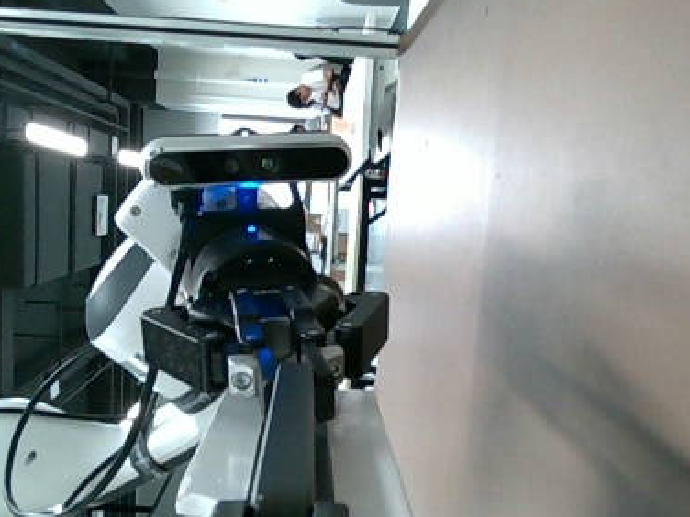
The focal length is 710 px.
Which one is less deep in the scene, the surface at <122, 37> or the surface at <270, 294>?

the surface at <270, 294>

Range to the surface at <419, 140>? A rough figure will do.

The depth is 41 in.

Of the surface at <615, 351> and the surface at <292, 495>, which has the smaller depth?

I'd say the surface at <292, 495>.

